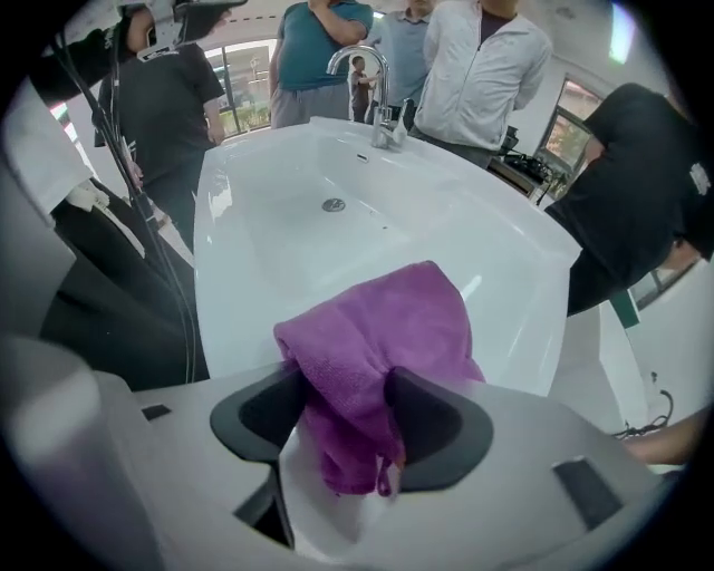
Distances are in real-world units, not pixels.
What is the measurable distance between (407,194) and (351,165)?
202mm

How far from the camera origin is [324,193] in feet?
1.561

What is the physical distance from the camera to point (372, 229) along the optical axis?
0.390m

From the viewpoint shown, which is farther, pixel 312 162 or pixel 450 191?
pixel 312 162

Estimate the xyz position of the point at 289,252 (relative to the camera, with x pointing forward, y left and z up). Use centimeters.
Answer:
(36.4, 14.4, 7.2)

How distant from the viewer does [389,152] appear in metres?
0.360

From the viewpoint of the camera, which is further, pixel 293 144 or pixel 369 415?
pixel 293 144

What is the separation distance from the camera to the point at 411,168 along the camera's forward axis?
32.0 cm

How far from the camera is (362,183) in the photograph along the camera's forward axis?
1.381 ft

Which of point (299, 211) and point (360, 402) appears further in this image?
point (299, 211)

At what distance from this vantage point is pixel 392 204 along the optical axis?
14.89 inches

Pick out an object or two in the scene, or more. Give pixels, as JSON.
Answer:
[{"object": "cloth", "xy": [385, 323]}, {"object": "sink basin", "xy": [241, 223]}, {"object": "tap", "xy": [383, 94]}]

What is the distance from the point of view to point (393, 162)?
1.100 feet

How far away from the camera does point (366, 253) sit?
0.354 metres

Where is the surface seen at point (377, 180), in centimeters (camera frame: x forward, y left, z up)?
(38.0, -6.2, 26.3)

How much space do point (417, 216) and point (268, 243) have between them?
13.98 inches

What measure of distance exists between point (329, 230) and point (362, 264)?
132 millimetres

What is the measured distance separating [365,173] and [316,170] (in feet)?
0.814
